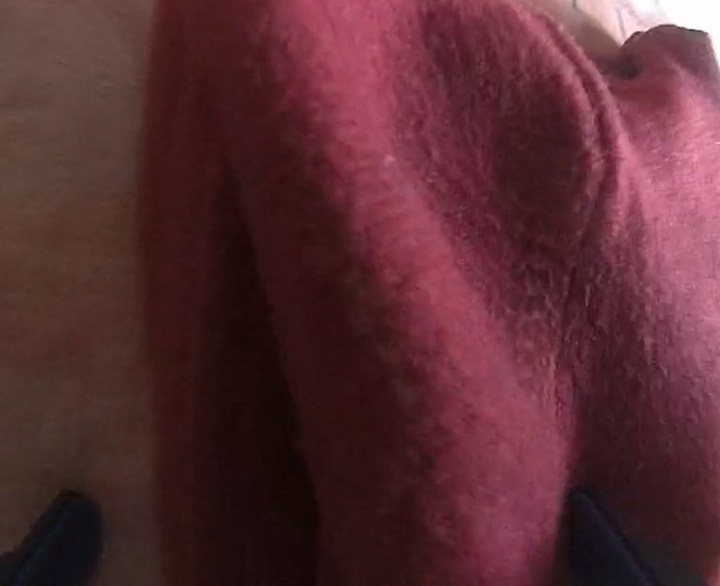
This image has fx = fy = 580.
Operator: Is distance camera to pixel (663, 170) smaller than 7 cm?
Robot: No
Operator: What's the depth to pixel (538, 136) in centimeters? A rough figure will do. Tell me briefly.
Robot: That's 11 cm.
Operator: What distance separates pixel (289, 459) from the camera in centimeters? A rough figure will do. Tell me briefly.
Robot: 10 cm from the camera.
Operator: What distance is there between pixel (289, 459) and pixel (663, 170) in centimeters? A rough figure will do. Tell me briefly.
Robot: Looks like 12 cm.
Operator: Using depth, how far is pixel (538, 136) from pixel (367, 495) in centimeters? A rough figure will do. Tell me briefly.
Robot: 8 cm
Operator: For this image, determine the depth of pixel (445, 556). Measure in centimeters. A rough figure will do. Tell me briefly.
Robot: It's roughly 8 cm from the lens.
